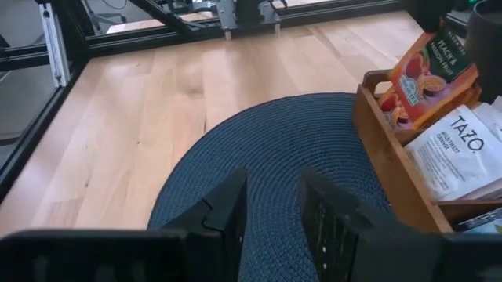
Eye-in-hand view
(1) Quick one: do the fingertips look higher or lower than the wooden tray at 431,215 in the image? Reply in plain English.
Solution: The fingertips are higher in the image.
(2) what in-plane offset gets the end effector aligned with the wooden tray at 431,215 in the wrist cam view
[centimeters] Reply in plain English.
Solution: 11.4 cm to the right and 5.5 cm down in the gripper's frame.
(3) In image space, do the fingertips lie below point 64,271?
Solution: No.
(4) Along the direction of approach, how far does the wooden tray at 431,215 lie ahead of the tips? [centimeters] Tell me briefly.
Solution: 5.0 cm or so.
